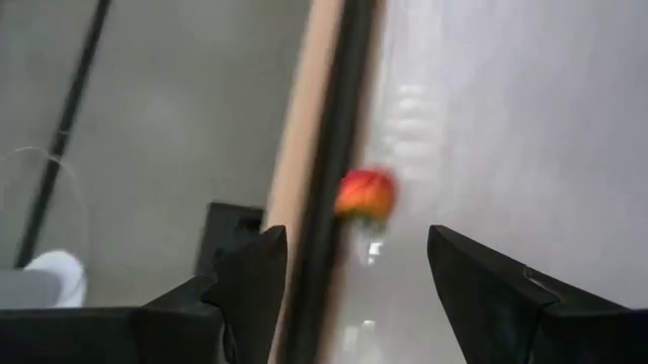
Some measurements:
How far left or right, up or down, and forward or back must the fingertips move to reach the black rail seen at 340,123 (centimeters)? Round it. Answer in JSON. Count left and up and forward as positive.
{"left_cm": 0, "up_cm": 3, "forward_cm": 9}

